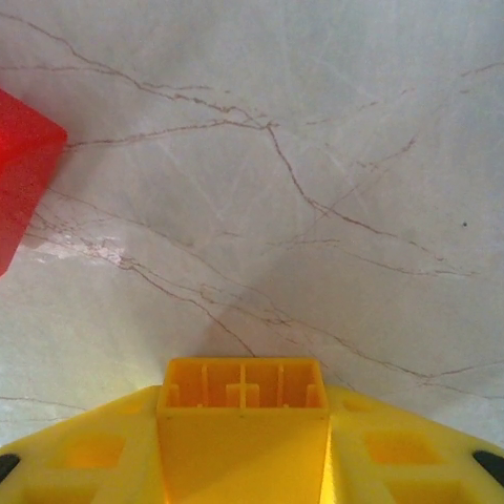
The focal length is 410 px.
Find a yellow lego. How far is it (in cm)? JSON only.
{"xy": [242, 421], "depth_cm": 7.5}
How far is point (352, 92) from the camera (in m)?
0.066
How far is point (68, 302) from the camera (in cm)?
8.6
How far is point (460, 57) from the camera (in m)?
0.063
